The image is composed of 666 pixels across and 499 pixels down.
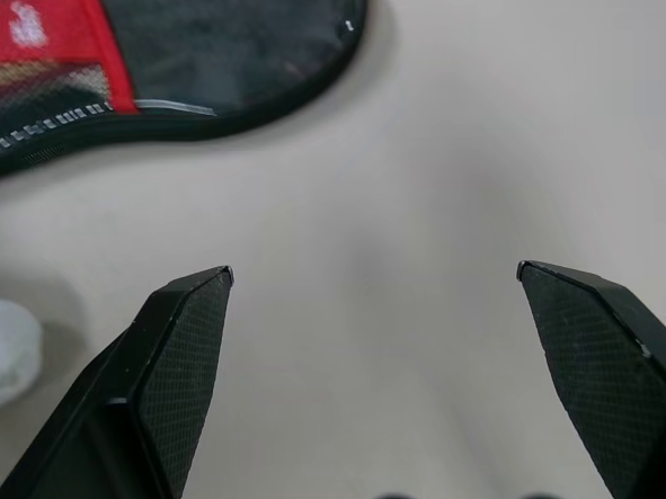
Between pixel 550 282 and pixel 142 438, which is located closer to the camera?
pixel 142 438

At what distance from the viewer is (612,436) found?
0.071 metres

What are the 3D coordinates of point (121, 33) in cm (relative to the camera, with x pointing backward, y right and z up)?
(-23.7, -11.6, 11.9)

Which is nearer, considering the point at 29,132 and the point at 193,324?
the point at 193,324

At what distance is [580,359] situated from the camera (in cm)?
7.9

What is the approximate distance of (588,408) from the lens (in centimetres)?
7.7

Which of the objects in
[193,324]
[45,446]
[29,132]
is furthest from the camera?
[29,132]

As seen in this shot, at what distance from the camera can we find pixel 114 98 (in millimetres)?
222

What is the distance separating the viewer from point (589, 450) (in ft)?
0.254

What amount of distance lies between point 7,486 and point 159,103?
207 mm

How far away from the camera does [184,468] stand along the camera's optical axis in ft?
0.237

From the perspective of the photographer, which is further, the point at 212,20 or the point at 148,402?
the point at 212,20

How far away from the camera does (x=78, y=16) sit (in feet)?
0.779

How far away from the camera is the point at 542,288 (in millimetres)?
95

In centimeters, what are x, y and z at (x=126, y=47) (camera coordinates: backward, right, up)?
(-23.5, -11.1, 10.9)

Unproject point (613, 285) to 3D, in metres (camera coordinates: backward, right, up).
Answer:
(-0.079, 0.050, -0.006)

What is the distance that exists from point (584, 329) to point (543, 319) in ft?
0.054

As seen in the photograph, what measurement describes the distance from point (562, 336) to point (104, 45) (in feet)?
0.836

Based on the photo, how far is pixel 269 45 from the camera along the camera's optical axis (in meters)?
0.244

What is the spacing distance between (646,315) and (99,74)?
254mm

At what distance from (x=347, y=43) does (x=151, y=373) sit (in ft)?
0.742

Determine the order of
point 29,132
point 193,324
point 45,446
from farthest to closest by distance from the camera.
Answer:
point 29,132 → point 193,324 → point 45,446
